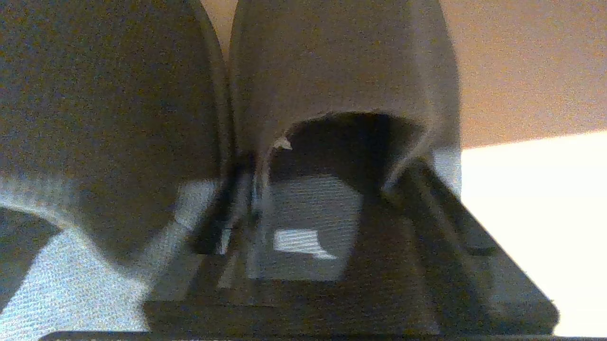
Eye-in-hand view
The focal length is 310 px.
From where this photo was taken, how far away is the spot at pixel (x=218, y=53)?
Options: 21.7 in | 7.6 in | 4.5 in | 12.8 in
4.5 in
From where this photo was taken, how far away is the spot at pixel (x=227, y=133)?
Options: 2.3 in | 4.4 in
4.4 in
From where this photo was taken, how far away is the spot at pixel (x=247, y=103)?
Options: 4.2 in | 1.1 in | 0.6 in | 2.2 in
4.2 in
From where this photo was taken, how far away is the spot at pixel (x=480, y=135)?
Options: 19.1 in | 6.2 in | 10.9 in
6.2 in
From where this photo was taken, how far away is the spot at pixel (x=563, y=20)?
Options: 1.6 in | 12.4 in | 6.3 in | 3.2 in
6.3 in
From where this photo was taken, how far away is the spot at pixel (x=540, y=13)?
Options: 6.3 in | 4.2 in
6.3 in
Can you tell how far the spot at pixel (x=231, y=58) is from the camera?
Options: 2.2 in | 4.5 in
4.5 in
